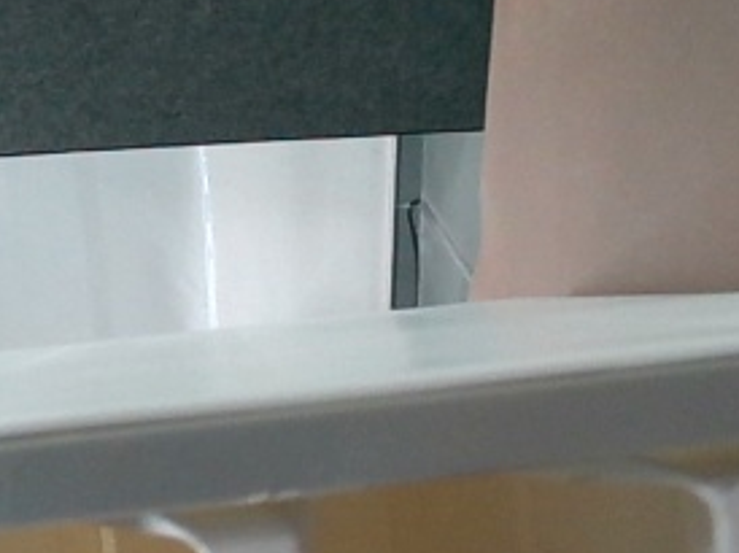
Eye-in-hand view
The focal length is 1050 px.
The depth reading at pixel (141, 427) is 117 mm.
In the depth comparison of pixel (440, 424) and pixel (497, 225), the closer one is pixel (440, 424).
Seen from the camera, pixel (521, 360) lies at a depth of 131 mm.
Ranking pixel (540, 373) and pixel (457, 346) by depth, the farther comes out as pixel (457, 346).
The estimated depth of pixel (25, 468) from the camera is 114 mm.
